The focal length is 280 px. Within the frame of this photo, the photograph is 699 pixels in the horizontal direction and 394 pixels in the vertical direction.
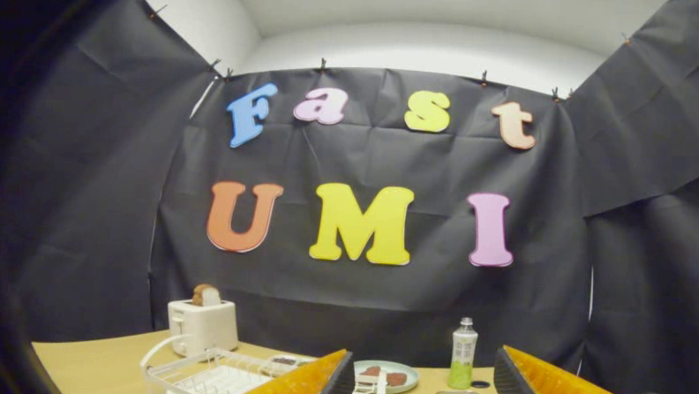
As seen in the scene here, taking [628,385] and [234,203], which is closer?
[628,385]

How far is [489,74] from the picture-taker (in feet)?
3.886

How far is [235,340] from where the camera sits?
2.242ft

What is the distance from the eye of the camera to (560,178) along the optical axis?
88.8cm

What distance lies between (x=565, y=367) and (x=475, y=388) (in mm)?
525

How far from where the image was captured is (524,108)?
3.435ft

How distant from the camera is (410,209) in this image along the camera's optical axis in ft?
3.074

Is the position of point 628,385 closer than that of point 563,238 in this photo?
Yes

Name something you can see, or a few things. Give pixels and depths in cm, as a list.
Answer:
- green bottle (462,354): 49.1 cm
- white toaster (202,325): 55.7 cm
- white dish rack (233,381): 43.5 cm

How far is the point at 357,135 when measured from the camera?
3.493 ft

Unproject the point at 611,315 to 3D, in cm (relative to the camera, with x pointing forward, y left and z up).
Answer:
(53.2, -81.3, -41.0)

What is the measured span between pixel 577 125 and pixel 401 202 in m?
0.882

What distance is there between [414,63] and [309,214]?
991 mm

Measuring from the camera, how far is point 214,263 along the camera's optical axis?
0.929 metres

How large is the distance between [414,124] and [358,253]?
0.601 m

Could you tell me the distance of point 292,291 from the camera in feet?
2.872

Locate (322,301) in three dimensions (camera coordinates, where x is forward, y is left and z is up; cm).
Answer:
(85.2, 10.0, -37.3)

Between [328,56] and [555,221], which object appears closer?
[555,221]
